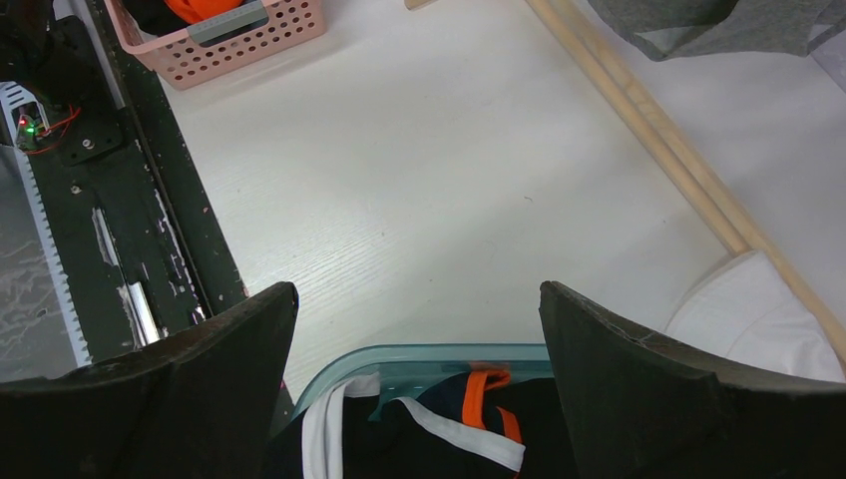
**Question:** Hit the white cloth seen at <741, 319> from its left side, as seen in the image: would it move toward the picture's middle?
**Answer:** no

**Question:** If someone accidentally deleted half the image and the part of the white cloth seen at <741, 319> survived, which half went, right or left?
**Answer:** left

